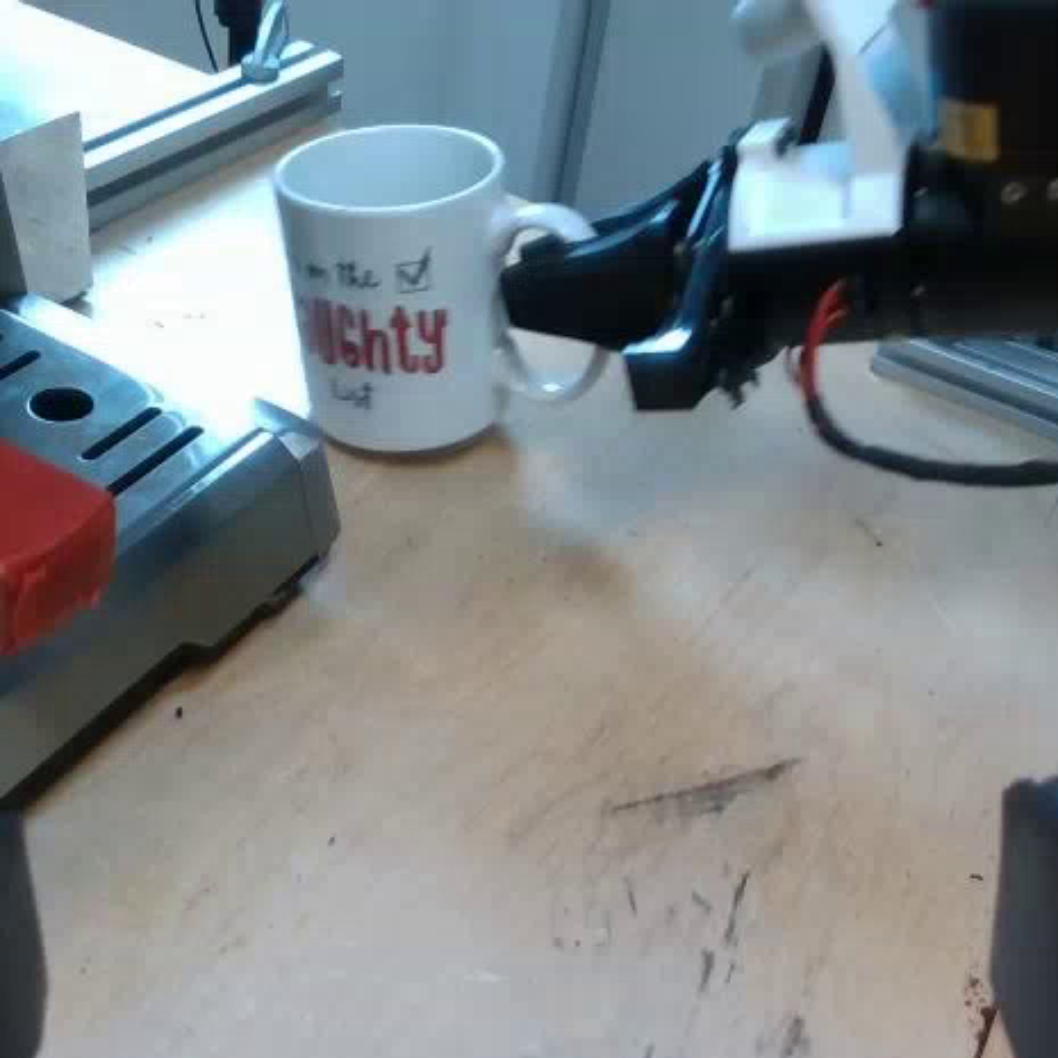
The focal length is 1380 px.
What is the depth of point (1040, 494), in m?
0.563
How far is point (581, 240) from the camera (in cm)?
46.6
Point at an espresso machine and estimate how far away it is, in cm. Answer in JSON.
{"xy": [199, 513], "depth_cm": 39.7}
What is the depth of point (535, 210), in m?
0.475
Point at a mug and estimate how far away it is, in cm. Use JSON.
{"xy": [394, 285], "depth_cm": 46.6}
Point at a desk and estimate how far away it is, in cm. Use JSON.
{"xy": [656, 683], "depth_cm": 44.9}
